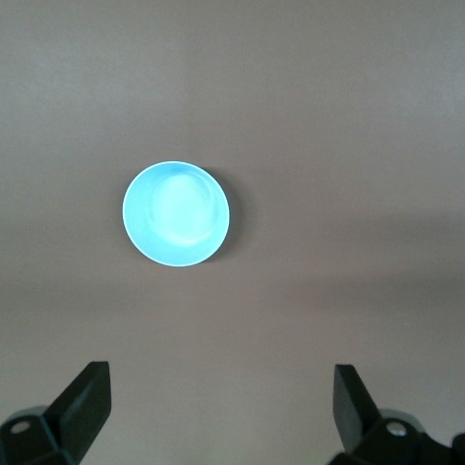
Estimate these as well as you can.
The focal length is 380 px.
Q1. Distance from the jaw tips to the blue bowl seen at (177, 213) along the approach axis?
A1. Still 31.1 centimeters.

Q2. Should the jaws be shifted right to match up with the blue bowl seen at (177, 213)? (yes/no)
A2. No.

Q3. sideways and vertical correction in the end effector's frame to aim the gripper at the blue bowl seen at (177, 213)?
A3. Move 7.6 centimeters left and 4.8 centimeters up.

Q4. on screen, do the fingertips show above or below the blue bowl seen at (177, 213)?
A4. The fingertips appear below the blue bowl seen at (177, 213) in the photo.

